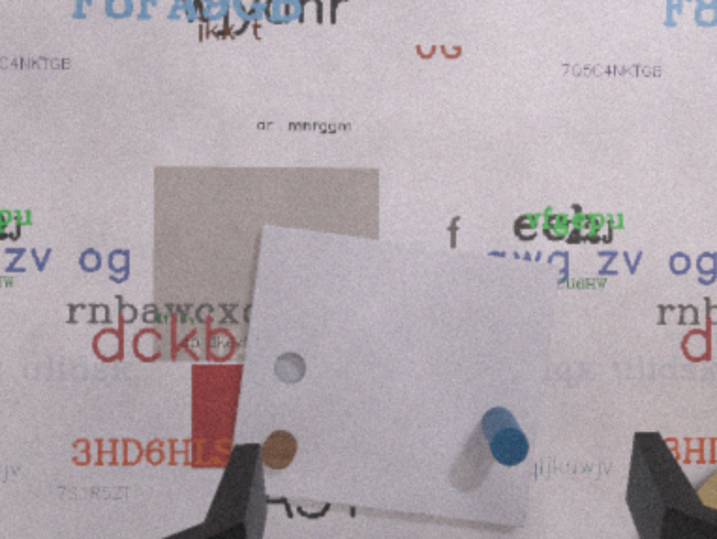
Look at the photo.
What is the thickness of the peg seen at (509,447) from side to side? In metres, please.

0.011

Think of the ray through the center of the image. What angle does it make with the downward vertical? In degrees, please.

4

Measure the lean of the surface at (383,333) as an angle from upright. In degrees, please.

90

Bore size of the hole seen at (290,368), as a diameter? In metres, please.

0.010

